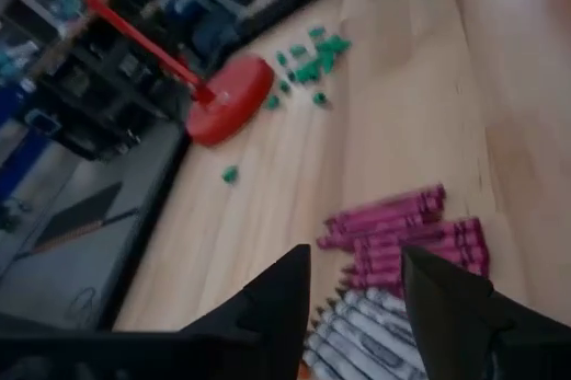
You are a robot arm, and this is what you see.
- How far to go forward till I'm level with the grey-white paper-wrapped crayon at column 349, row 372?
- About 5.1 centimeters.
- how much do i slide the jaws over and up or down so they're lined up on the grey-white paper-wrapped crayon at column 349, row 372
- 0.1 centimeters left and 9.7 centimeters down, then it's aligned.
